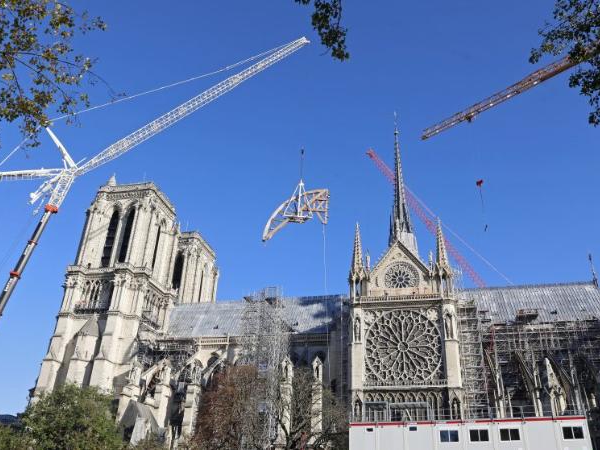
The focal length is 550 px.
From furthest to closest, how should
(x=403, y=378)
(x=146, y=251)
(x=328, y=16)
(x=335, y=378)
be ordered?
(x=146, y=251) > (x=335, y=378) > (x=403, y=378) > (x=328, y=16)

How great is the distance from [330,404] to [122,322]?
82.6 feet

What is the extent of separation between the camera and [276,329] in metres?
53.0

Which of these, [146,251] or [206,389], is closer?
[206,389]

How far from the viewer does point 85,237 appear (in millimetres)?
64963

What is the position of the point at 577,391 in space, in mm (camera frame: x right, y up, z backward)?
(20061, -12040, -38917)

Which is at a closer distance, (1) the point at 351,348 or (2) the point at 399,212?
(1) the point at 351,348

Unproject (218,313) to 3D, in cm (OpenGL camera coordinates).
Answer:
(-987, -1076, -6756)

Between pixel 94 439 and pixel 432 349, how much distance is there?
1034 inches

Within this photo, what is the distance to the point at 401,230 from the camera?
64.4 m

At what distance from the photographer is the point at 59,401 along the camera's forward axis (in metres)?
41.6

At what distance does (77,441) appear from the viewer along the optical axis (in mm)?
38756

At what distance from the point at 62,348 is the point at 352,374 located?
104 feet

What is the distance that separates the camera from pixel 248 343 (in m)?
53.2

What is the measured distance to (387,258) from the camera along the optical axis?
167 feet

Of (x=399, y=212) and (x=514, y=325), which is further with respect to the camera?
(x=399, y=212)

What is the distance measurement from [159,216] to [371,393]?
36.6 m

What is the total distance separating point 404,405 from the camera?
4281cm

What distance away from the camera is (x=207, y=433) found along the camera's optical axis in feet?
146

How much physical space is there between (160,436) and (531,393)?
101 ft

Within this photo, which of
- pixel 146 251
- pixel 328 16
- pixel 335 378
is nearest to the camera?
pixel 328 16

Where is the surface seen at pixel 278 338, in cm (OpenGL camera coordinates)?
(-200, -1072, -5219)

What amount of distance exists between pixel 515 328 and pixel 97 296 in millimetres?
43383
